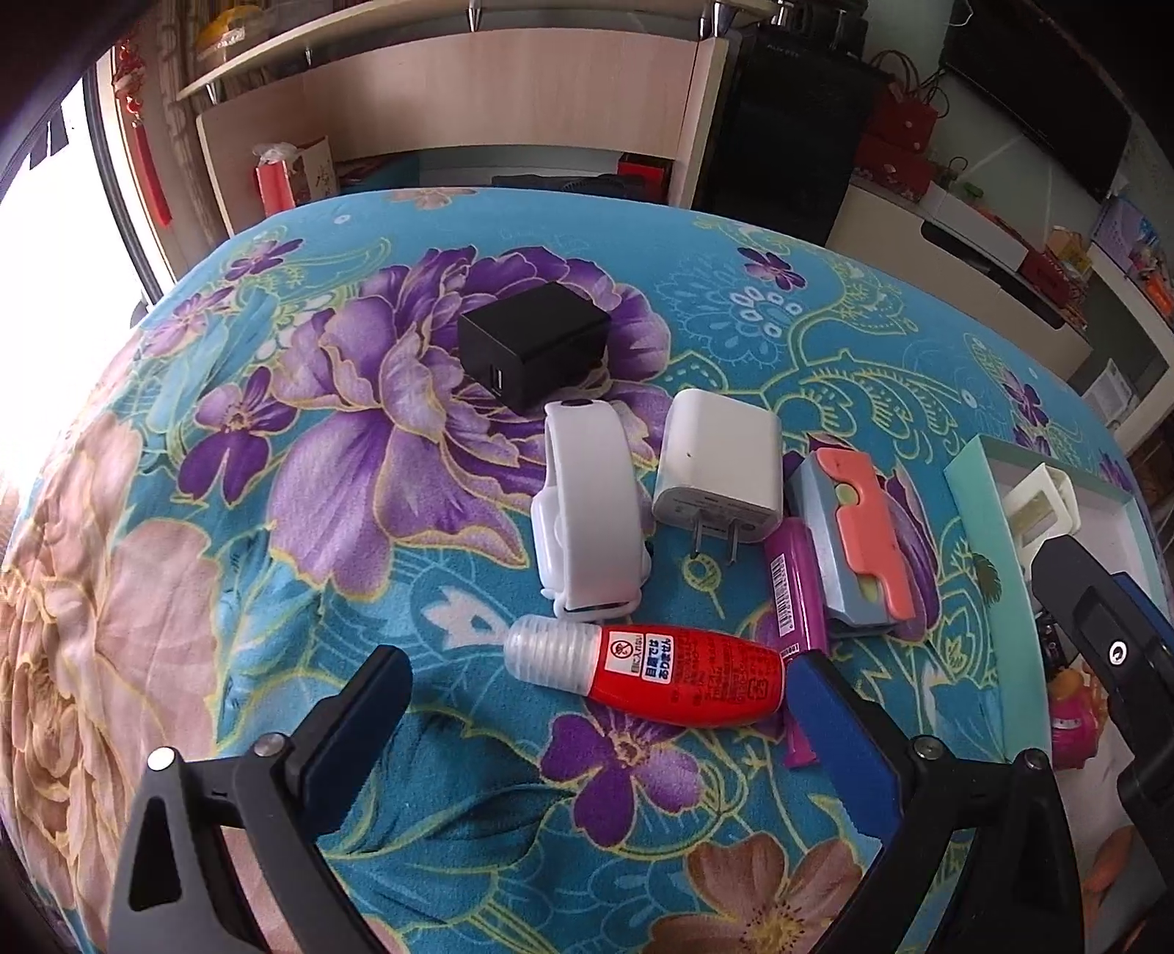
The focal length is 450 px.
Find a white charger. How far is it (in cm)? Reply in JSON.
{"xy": [719, 472], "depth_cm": 13.4}
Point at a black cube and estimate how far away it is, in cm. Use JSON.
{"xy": [536, 343], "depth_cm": 15.3}
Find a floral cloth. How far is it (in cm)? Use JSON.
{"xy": [283, 485], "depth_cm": 14.1}
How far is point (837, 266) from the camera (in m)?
0.255
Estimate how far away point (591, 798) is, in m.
0.104
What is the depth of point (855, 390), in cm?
19.6
